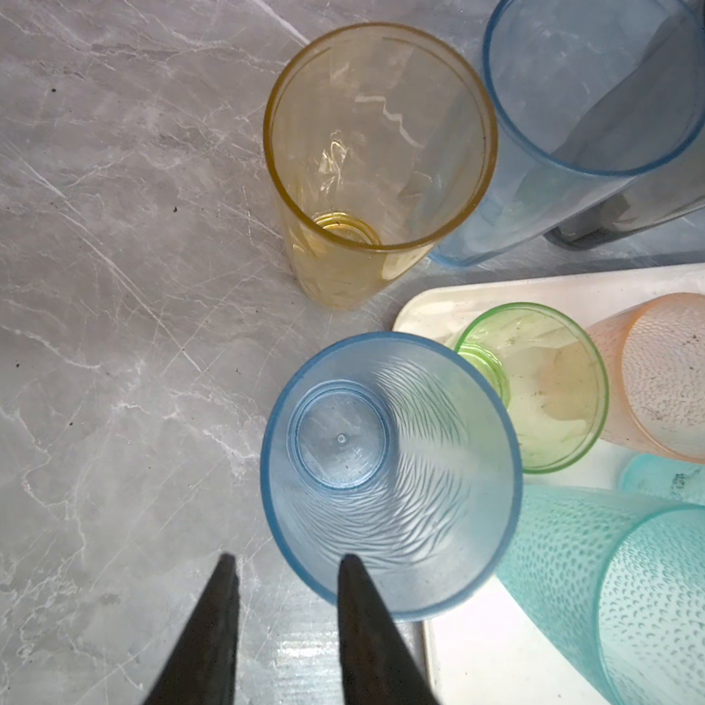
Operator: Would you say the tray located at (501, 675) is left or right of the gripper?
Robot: right
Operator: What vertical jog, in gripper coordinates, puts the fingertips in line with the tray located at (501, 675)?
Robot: down by 189 mm
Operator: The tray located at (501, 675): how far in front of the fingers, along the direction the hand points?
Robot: 76 mm
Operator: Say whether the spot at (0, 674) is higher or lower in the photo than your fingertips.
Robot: lower
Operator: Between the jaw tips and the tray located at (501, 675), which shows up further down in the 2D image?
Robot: the tray located at (501, 675)
